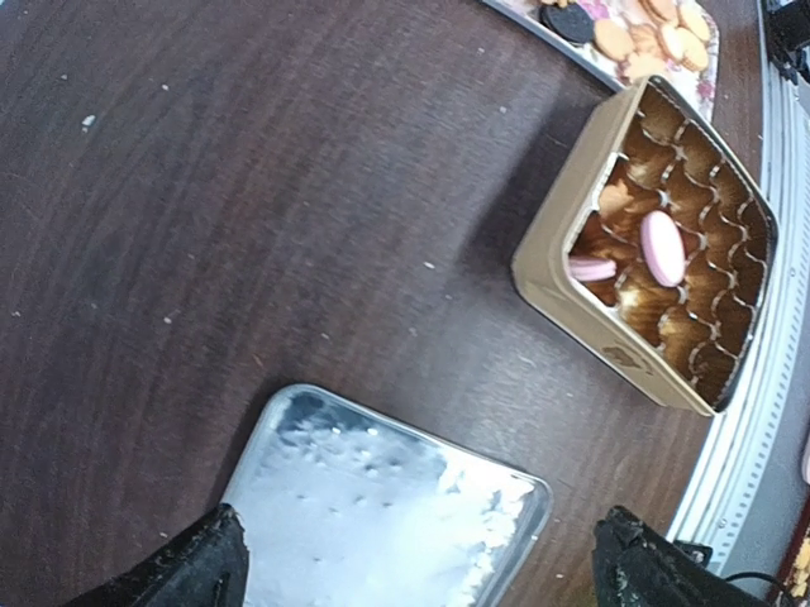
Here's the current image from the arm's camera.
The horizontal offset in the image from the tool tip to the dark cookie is 11.6 centimetres right.
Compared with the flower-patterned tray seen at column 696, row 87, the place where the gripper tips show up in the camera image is lower.
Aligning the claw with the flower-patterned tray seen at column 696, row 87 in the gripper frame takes 26.3 centimetres right and 15.9 centimetres up.
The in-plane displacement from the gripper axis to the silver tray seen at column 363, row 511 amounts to 3.3 centimetres left and 11.4 centimetres down.
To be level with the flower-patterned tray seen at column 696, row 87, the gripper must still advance 30.7 centimetres.
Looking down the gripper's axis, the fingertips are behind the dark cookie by 26.5 centimetres.
